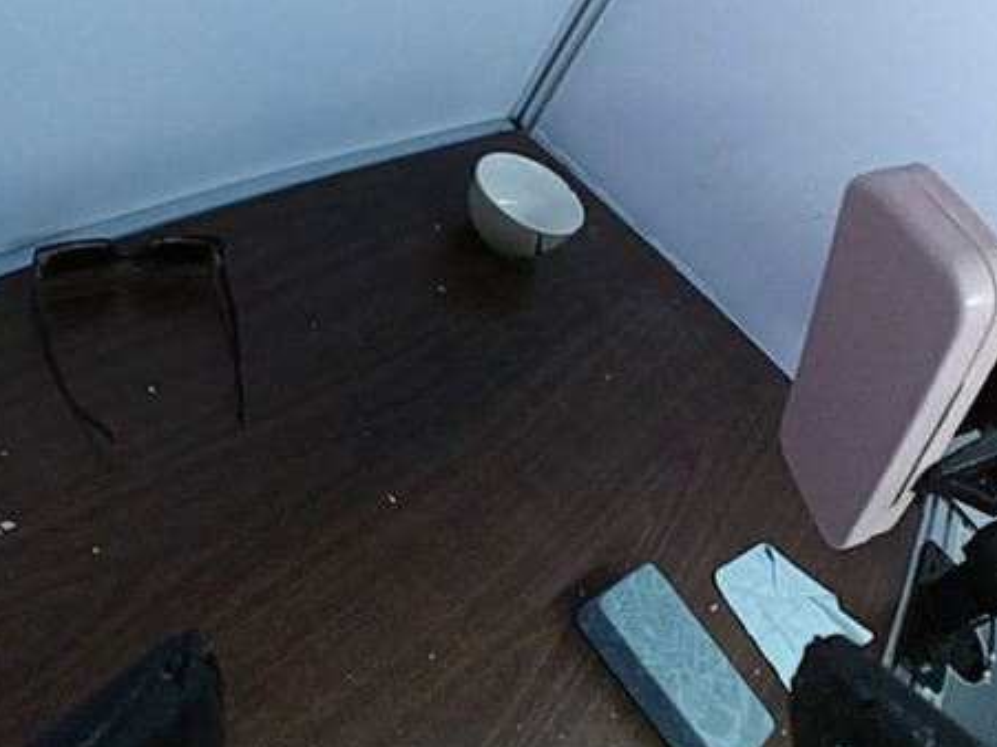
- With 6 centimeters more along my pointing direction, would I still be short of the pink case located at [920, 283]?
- yes
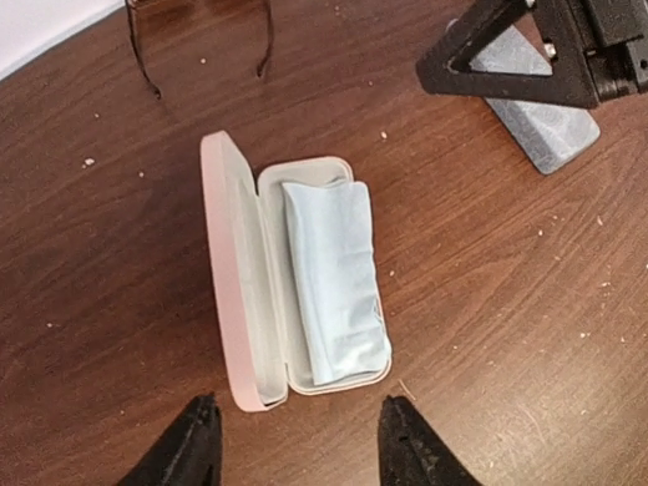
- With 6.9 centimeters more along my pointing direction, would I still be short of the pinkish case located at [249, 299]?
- yes
